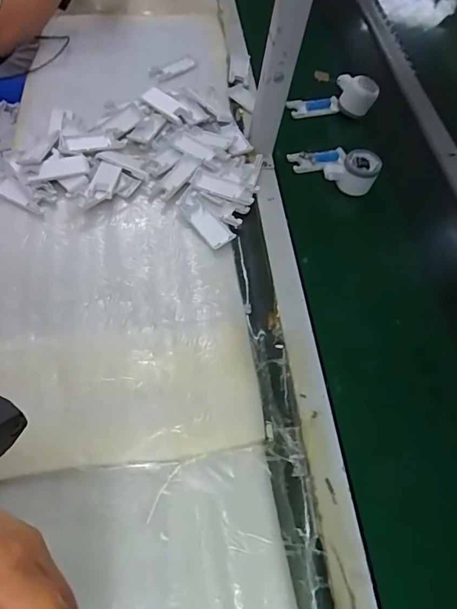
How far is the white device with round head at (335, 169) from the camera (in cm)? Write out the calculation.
Edges: (286, 159), (382, 166)
Real span ≈ 16.6 cm
Apparent span = √((382 − 286)² + (166 − 159)²) = 96 px
Focal length ≈ 430 px
Depth = focal length × real span ÷ apparent span = 430 × 16.6 ÷ 96 = 74.4 cm
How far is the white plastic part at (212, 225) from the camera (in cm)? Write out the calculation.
Edges: (193, 209), (225, 244)
Real span ≈ 7.3 cm
Apparent span = √((225 − 193)² + (244 − 209)²) = 47 px
Depth = focal length × real span ÷ apparent span = 430 × 7.3 ÷ 47 = 66.8 cm
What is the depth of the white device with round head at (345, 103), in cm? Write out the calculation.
Edges: (286, 102), (375, 101)
Real span ≈ 17.1 cm
Apparent span = √((375 − 286)² + (102 − 101)²) = 89 px
Depth = focal length × real span ÷ apparent span = 430 × 17.1 ÷ 89 = 82.6 cm
